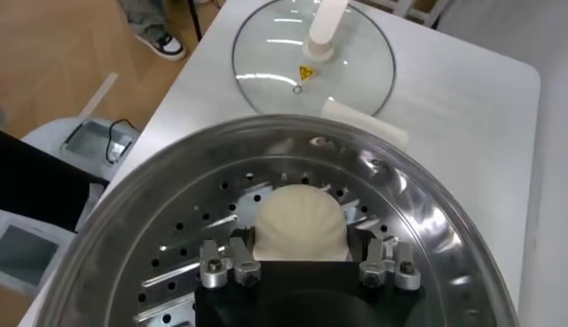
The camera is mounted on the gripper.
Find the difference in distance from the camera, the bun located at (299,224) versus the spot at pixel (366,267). About 7.5 cm.
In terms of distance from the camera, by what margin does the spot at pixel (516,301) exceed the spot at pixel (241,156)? About 12.5 cm.
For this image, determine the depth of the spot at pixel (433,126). About 48.0 cm.
